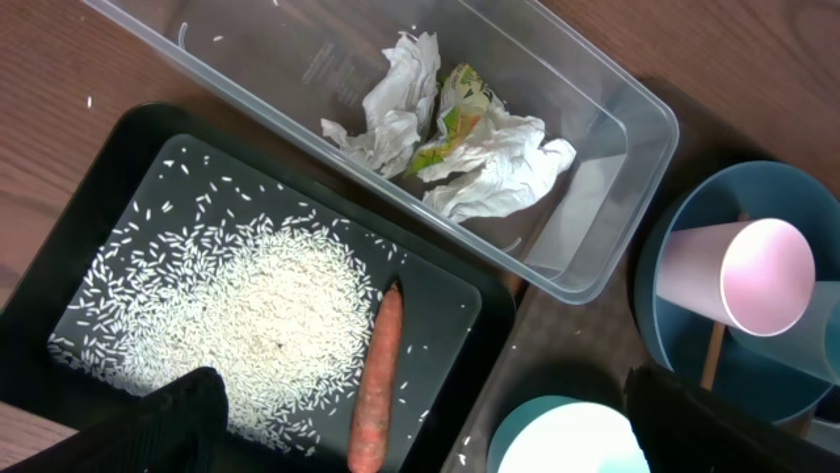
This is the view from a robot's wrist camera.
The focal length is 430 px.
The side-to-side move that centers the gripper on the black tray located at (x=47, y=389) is 22.6 centimetres to the left.
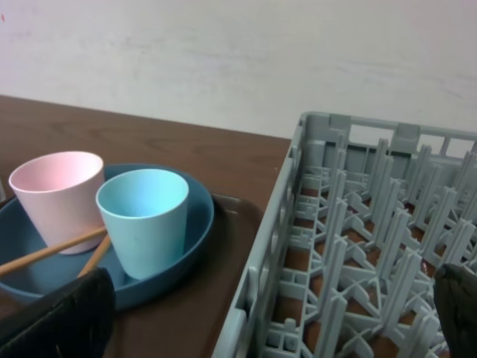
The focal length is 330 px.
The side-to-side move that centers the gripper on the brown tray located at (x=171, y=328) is 8.0 centimetres to the left.
